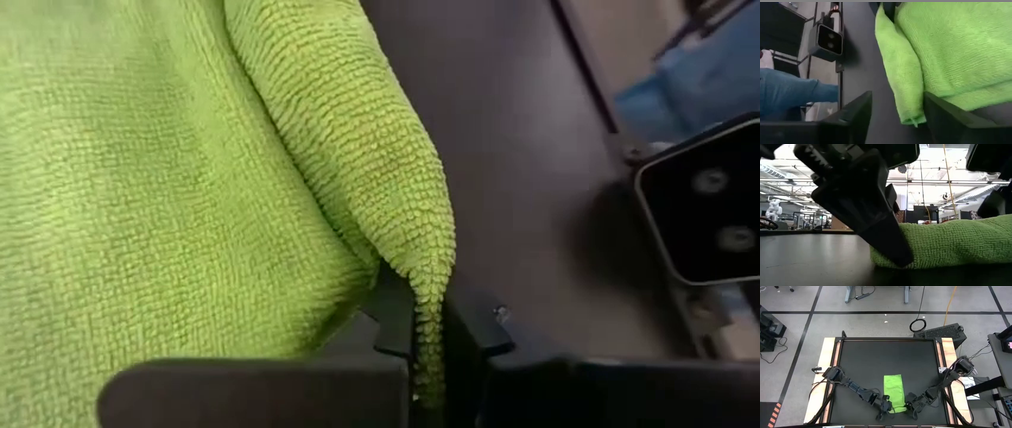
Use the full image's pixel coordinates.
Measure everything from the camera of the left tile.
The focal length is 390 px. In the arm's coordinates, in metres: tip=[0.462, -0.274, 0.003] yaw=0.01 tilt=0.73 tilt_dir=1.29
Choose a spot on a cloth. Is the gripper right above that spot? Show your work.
Cloth: pixel (144, 179)
Going straight down, the gripper lands at: (412, 287)
Offset right in the image ≈ -0.077 m
Offset up in the image ≈ 0.028 m
Image right, in the arm's axes = (cos(yaw), sin(yaw)) = (cos(0.01), sin(0.01)) = (1.000, 0.010)
Image up, in the arm's axes = (-sin(yaw), cos(yaw)) = (-0.010, 1.000)
Move = offset right × image right + offset up × image up = -0.077 × (1.000, 0.010) + 0.028 × (-0.010, 1.000) = (-0.077, 0.027) m
Target = tip + move = (0.462, -0.274) + (-0.077, 0.027) = (0.385, -0.247) m
Distance to move = √((-0.077)² + 0.027²) = 0.082 m
Lined up (within 0.02 m)? 0.082 ≥ 0.02, so no
